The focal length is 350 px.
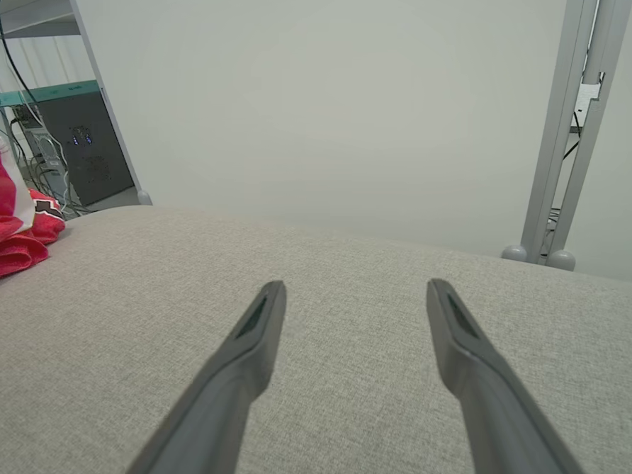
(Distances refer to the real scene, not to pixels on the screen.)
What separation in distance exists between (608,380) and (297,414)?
170mm

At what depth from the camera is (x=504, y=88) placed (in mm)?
482

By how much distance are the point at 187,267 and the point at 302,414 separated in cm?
20.7

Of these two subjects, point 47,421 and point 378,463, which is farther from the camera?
point 47,421

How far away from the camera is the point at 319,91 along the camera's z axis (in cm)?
63.2

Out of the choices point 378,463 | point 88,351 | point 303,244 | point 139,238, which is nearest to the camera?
point 378,463

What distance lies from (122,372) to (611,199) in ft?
2.030

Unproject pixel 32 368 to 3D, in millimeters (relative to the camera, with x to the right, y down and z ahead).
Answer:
(-183, 85, 234)

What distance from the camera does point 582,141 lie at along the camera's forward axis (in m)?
0.461

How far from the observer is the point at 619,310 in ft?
0.741

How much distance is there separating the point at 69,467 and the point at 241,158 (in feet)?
2.271

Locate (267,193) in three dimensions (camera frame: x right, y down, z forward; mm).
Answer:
(-107, -97, 803)

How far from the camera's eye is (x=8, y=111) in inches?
61.93

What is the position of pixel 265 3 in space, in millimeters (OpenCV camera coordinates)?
(-84, -390, 617)

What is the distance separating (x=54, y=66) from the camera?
2646 millimetres

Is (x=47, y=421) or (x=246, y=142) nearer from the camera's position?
(x=47, y=421)

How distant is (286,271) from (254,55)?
0.517 metres

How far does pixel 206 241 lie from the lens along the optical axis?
0.398m

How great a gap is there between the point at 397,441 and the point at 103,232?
16.99 inches

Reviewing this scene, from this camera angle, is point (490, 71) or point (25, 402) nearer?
point (25, 402)

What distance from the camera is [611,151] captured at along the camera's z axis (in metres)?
0.448

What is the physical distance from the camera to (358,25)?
0.552 meters

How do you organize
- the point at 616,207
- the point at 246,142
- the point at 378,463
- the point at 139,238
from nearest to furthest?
the point at 378,463, the point at 139,238, the point at 616,207, the point at 246,142
